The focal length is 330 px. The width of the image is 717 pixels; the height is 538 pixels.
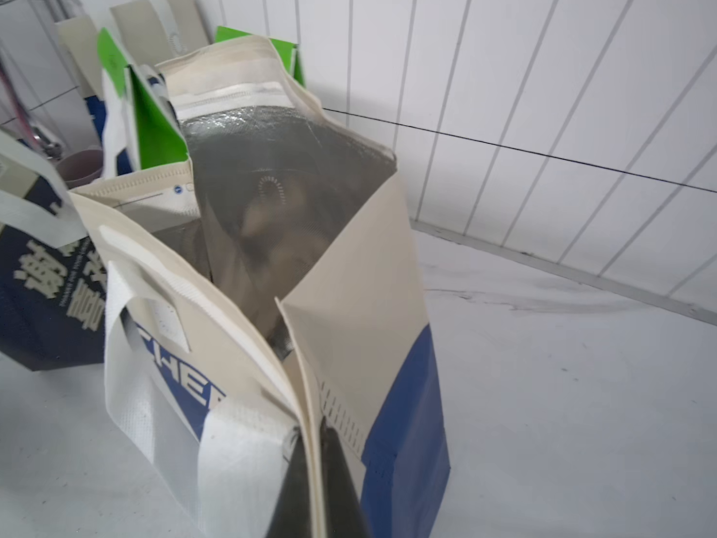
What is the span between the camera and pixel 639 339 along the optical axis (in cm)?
43.9

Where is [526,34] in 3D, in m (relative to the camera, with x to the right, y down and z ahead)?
(0.168, -0.223, 0.353)

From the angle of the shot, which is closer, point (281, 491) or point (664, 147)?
point (281, 491)

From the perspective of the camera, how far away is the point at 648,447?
0.362 meters

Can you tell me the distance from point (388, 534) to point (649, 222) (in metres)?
0.452

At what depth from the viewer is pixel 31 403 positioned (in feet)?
1.117

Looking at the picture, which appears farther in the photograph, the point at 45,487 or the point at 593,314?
the point at 593,314

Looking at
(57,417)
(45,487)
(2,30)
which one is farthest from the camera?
(2,30)

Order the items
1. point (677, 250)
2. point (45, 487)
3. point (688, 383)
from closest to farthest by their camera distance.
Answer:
point (45, 487), point (688, 383), point (677, 250)

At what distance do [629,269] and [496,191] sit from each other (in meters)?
0.189

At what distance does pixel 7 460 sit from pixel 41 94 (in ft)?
2.070

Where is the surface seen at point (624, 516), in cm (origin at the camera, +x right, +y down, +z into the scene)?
(23.2, 20.4, 32.4)

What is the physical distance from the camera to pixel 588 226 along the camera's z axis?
1.498 feet

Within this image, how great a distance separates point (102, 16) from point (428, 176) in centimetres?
46.2

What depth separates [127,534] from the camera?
280 millimetres

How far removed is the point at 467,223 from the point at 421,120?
6.48 inches

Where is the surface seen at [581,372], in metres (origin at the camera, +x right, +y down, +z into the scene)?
(0.250, 0.109, 0.408)

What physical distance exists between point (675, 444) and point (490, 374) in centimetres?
16.9

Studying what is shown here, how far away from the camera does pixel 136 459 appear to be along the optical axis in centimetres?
31.6

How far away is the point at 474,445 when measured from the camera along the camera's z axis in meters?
0.351

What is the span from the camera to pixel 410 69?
414mm

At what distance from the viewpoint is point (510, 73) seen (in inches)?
14.94

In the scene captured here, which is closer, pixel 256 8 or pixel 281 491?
pixel 281 491
